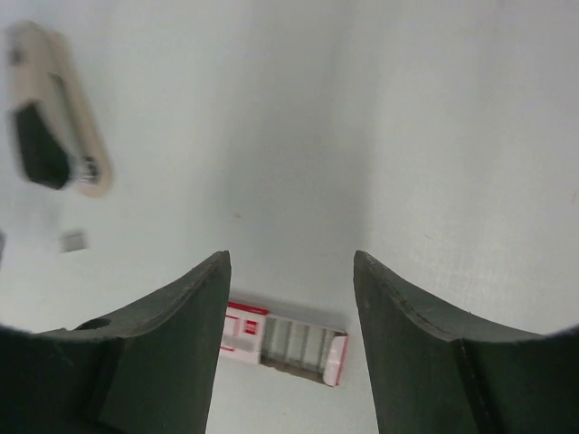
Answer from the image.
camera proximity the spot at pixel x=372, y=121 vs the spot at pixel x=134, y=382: The spot at pixel x=134, y=382.
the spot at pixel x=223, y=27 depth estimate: 27.7cm.
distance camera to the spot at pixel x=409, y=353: 7.7cm.
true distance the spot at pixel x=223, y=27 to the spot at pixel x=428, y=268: 24.0cm.
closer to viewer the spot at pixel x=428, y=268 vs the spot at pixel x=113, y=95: The spot at pixel x=428, y=268.
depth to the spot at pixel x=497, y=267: 23.0cm.
